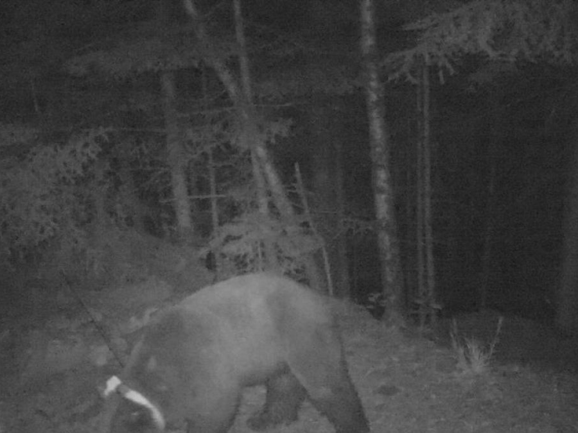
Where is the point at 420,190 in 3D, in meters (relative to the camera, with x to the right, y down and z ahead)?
(2.71, -0.53, 13.59)

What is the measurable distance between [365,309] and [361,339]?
193 centimetres

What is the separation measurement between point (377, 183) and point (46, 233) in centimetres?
550

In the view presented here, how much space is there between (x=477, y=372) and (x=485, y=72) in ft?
21.2

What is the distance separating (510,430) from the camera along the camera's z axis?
6.64m

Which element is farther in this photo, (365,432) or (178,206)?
(178,206)

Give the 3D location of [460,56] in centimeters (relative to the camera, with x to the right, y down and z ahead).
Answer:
(232, -217, 889)

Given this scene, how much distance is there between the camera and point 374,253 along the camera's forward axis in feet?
95.7

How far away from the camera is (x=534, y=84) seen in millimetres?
17442

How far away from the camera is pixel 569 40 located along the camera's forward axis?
8.17 m

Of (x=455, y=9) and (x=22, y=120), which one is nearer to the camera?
(x=455, y=9)

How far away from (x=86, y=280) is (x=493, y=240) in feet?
62.6

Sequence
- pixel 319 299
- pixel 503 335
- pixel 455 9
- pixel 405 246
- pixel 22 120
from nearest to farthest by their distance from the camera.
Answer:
pixel 319 299
pixel 455 9
pixel 22 120
pixel 503 335
pixel 405 246

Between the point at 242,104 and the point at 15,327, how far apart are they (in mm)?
4980

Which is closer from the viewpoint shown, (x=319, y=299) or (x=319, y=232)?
(x=319, y=299)

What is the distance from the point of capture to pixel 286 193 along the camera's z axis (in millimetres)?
11113

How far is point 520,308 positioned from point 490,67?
17.1 meters

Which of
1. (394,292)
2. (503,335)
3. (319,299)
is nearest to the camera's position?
(319,299)

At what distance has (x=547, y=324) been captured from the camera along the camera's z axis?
1801cm

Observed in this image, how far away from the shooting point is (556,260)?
25.6 metres

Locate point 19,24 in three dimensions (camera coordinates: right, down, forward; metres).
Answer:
(-4.77, -3.40, 11.42)

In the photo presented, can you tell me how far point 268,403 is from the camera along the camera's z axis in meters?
7.18

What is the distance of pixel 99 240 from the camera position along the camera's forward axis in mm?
11711
